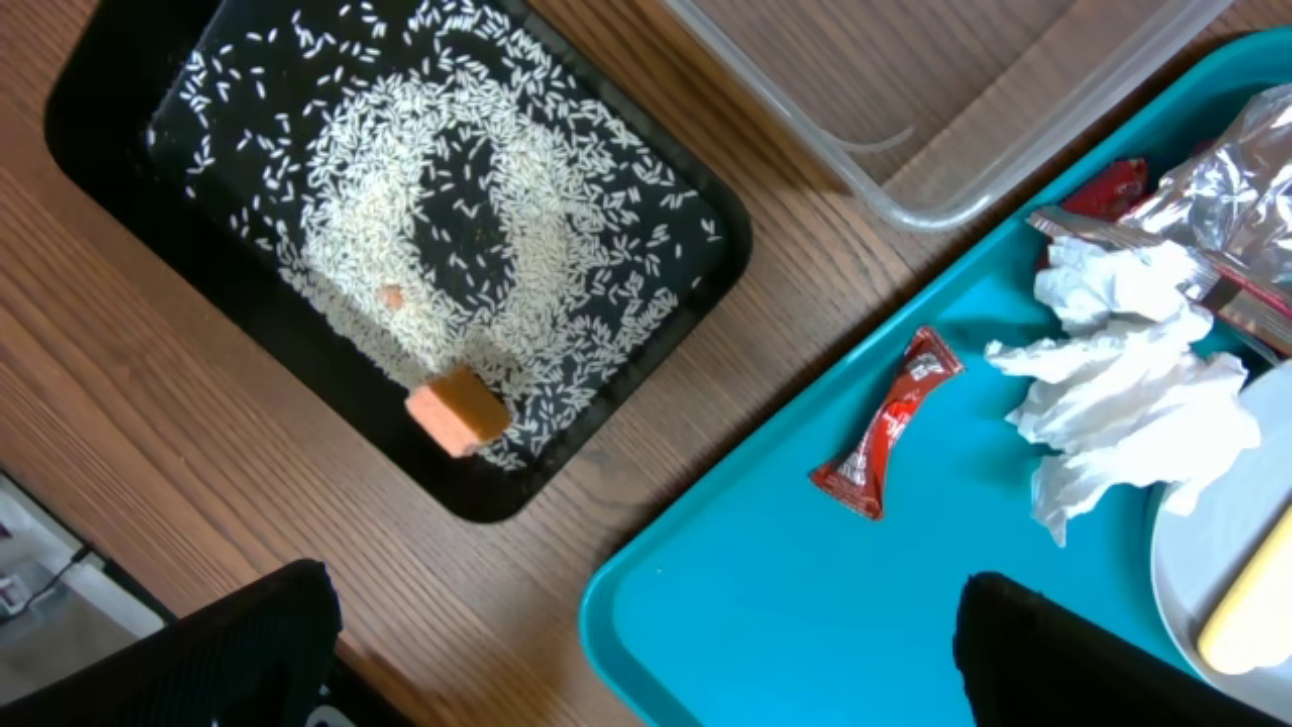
Input: 8 centimeters of clearance, enough for the orange cube seen at [455, 406]? True or false?
Output: true
Input: How far back from the lens is the small red packet seen at [850, 481]?
Output: The camera is 29.1 centimeters from the small red packet seen at [850, 481].
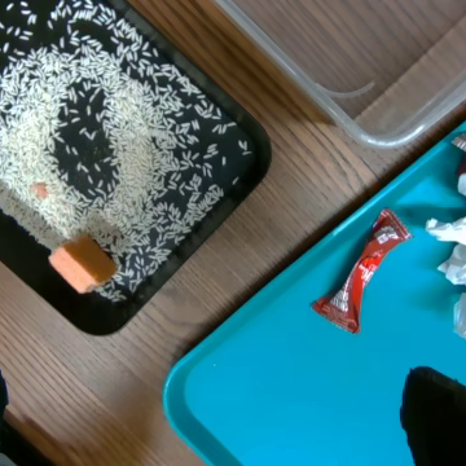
Input: How far back from the lens is the orange cube seen at [80, 260]?
Output: The camera is 28.8 centimeters from the orange cube seen at [80, 260].
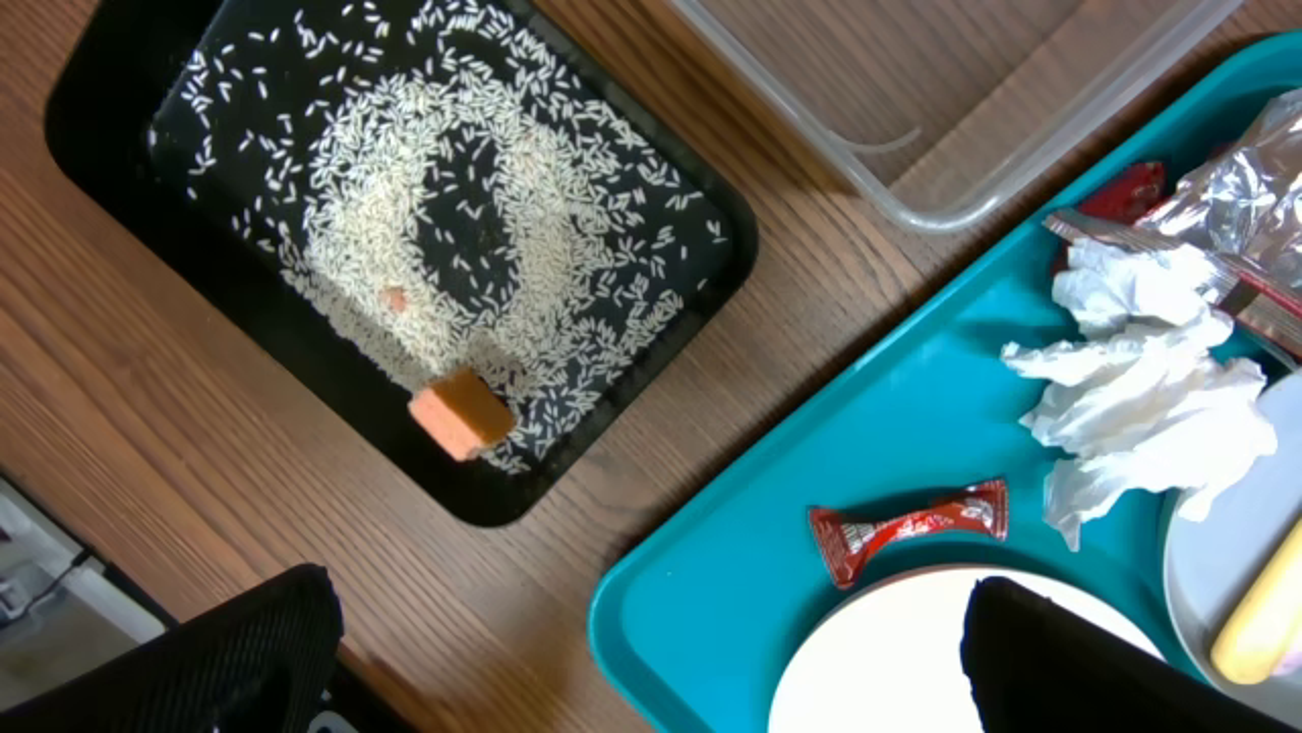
Input: How far back from the lens is the small red packet seen at [969, 510]?
Output: The camera is 29.7 centimeters from the small red packet seen at [969, 510].
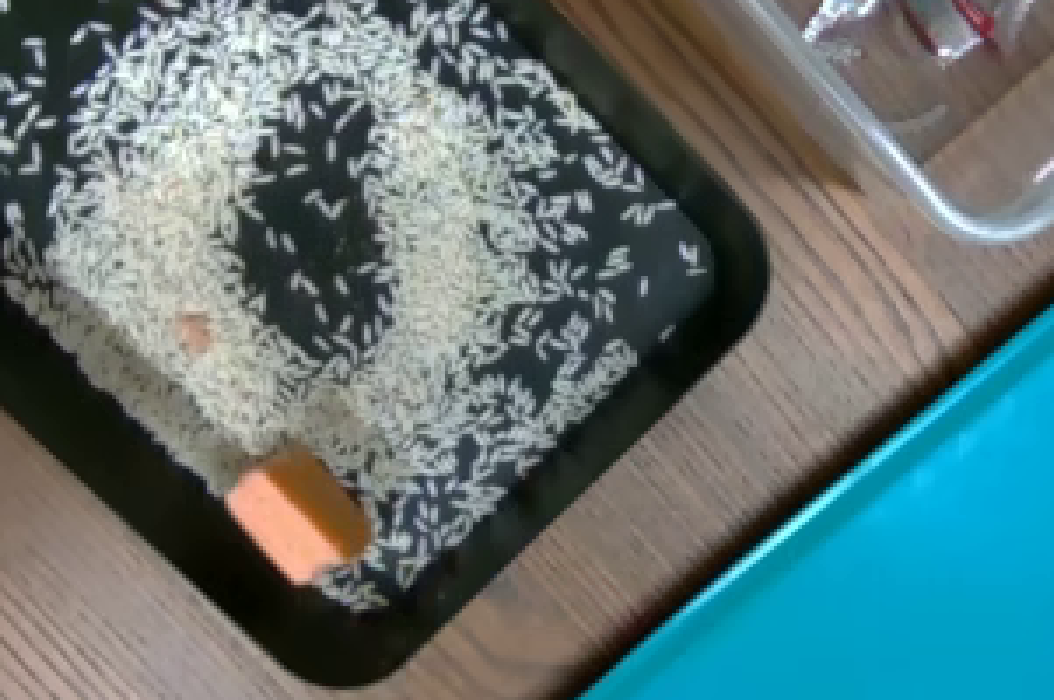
Input: How far back from the lens is the orange cube seen at [299, 516]?
Output: The camera is 32.3 centimeters from the orange cube seen at [299, 516].
